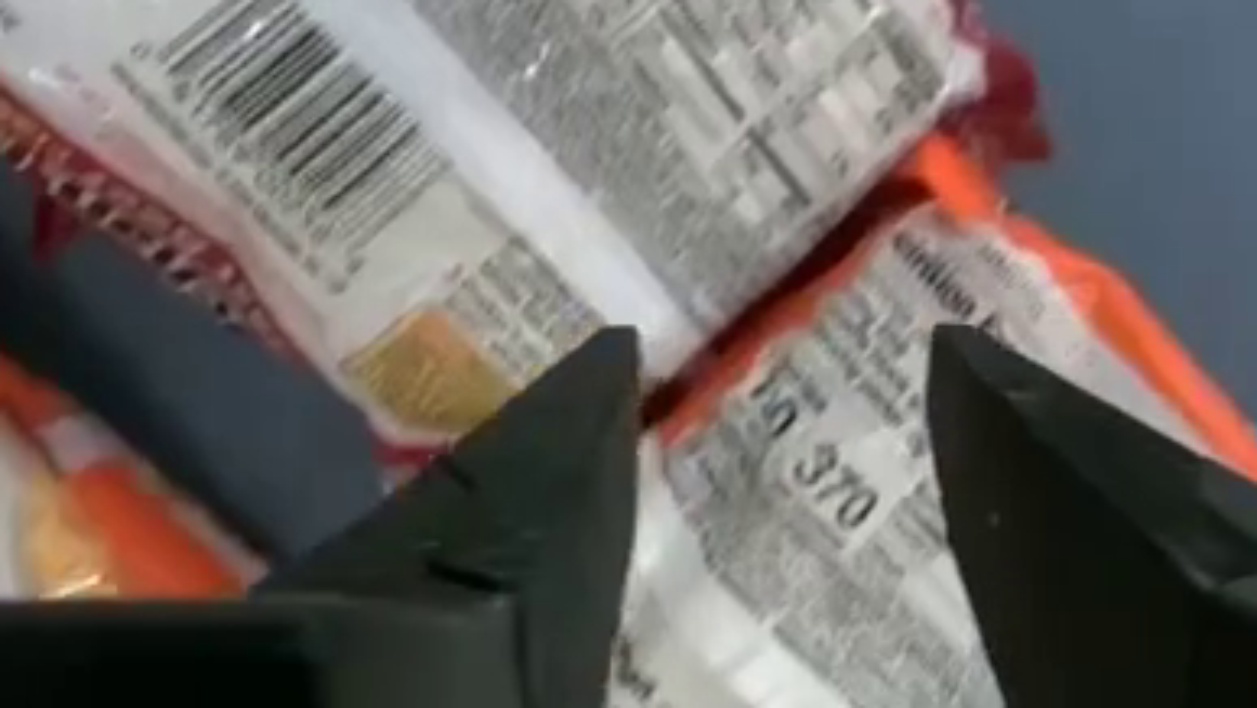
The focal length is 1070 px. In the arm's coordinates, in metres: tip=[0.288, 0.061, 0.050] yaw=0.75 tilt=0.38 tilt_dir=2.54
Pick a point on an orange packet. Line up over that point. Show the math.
Orange packet: at (894, 485)
Spot straight below the gripper: (814, 354)
Gap right in the image ≈ 0.010 m
Gap up in the image ≈ -0.016 m
Image right, in the arm's axes = (cos(yaw), sin(yaw)) = (cos(0.75), sin(0.75)) = (0.732, 0.682)
Image up, in the arm's axes = (-sin(yaw), cos(yaw)) = (-0.682, 0.732)
Move = gap right × image right + gap up × image up = 0.010 × (0.732, 0.682) + (-0.016) × (-0.682, 0.732) = (0.018, -0.005) m
New position = tip + move = (0.288, 0.061) + (0.018, -0.005) = (0.306, 0.056) m
Distance to move = √(0.018² + (-0.005)²) = 0.019 m
Lined up already (within 0.02 m)? 0.019 < 0.02, so yes
